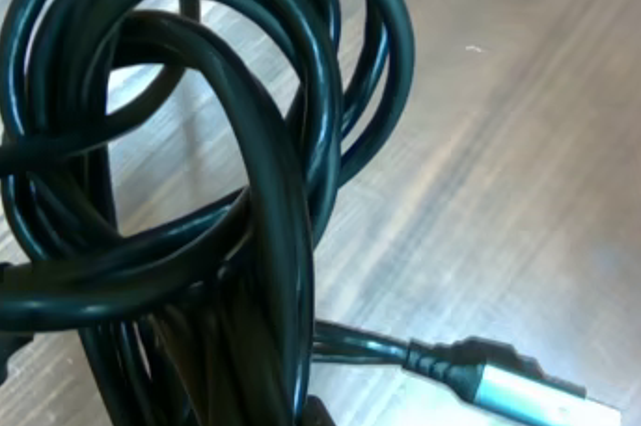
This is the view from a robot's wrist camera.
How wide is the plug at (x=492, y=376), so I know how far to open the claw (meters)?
Roughly 0.03 m
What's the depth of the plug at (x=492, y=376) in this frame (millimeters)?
Roughly 286 mm
